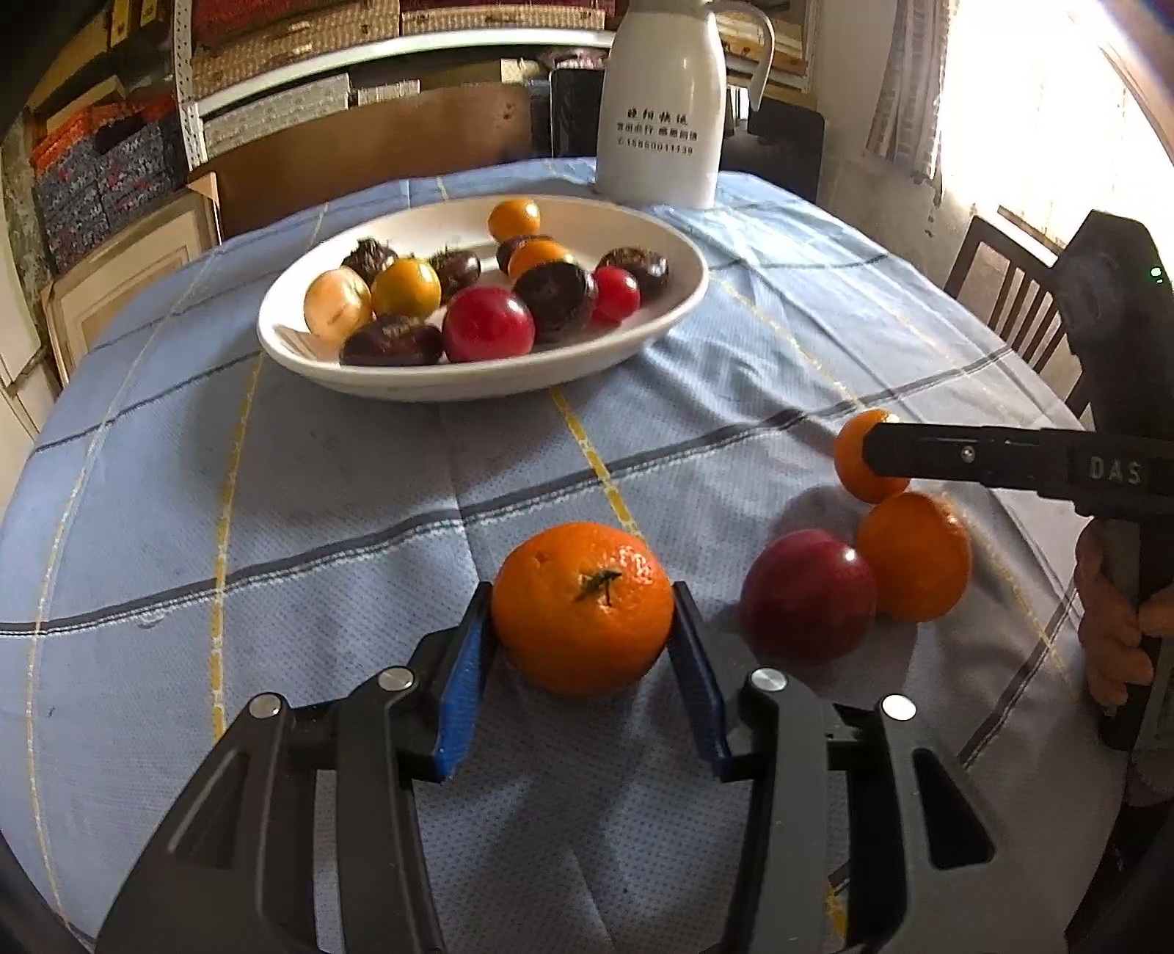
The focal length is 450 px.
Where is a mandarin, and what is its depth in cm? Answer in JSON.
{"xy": [580, 604], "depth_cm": 9.3}
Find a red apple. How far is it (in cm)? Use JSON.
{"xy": [808, 591], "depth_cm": 10.3}
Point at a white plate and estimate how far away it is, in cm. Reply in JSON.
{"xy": [588, 227], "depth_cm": 29.6}
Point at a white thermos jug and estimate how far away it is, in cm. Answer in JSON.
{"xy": [662, 111], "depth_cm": 32.6}
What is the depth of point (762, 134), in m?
1.205
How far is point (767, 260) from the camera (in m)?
0.330
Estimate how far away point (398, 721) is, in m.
0.067
